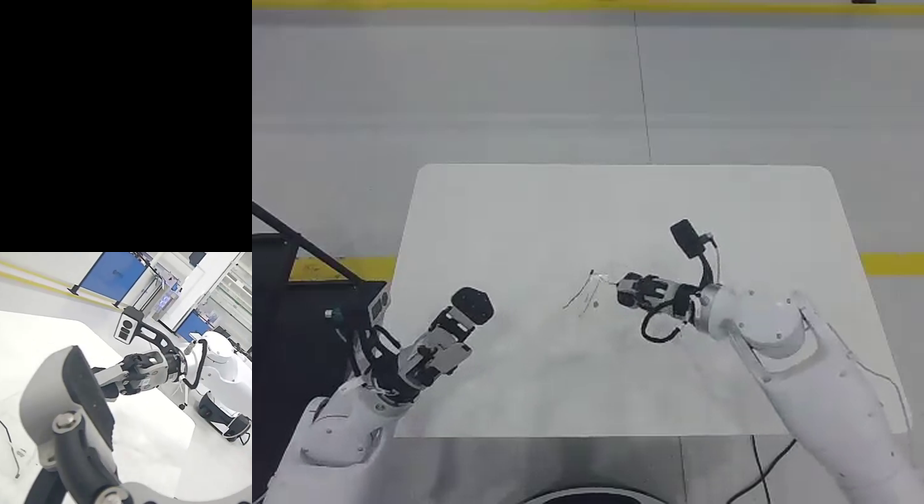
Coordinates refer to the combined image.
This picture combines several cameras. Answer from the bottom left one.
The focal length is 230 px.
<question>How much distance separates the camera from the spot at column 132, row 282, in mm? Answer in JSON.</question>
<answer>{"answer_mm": 4455}</answer>
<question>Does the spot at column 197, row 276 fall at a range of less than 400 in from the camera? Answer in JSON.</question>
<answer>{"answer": true}</answer>
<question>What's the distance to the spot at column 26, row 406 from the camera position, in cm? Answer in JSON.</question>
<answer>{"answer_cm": 9.4}</answer>
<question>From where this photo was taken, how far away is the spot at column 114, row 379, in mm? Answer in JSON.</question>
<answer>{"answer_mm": 357}</answer>
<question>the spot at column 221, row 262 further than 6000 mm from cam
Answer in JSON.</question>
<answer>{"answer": false}</answer>
